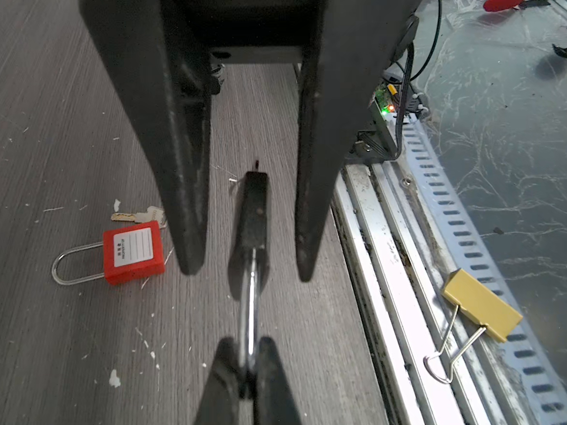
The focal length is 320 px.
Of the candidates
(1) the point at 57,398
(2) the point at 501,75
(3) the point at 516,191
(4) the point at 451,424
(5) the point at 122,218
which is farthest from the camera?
(2) the point at 501,75

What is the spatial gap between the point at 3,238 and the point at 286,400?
1.014ft

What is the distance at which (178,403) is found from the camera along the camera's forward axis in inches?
9.18

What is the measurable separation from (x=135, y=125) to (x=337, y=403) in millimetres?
242

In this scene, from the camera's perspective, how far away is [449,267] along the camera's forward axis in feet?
1.054

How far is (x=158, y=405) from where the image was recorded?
23.0 cm

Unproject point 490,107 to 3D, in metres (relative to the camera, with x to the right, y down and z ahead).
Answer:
(0.268, -0.131, 0.449)

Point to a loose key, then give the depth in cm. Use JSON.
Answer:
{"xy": [139, 213], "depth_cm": 29.4}

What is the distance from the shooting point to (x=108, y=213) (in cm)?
28.9

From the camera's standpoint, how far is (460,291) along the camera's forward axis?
29.4 centimetres

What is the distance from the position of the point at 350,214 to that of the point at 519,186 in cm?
19.7

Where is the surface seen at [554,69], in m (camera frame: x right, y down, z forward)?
(0.402, -0.204, 0.518)

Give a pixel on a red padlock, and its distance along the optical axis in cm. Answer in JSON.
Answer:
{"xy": [132, 251], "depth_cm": 25.6}

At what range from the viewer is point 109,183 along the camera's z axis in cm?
30.4

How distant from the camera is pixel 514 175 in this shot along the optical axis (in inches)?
15.48

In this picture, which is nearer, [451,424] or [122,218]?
[451,424]

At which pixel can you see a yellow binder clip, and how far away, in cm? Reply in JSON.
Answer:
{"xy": [481, 305], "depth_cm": 29.1}

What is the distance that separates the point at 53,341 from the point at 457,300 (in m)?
0.318

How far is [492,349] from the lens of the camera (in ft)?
0.955

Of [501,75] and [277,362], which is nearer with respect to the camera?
[277,362]

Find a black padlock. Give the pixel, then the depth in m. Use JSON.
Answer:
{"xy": [253, 218], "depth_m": 0.098}
